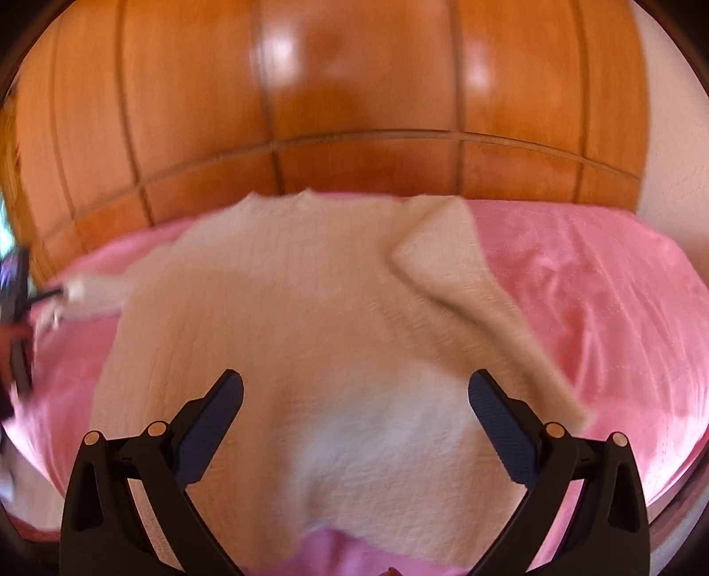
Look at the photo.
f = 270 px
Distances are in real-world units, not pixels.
* **spatial distance the point at (177, 287) to the point at (414, 258):** 28 centimeters
* **true distance the point at (451, 243) to the point at (422, 173):** 34 centimeters
* **nearest to cam (the point at (422, 173)|the point at (414, 258)):** the point at (414, 258)
* **camera-to-point at (177, 287) distance:** 28 centimeters
* **straight-line distance the point at (371, 257) to the point at (291, 83):** 43 centimeters
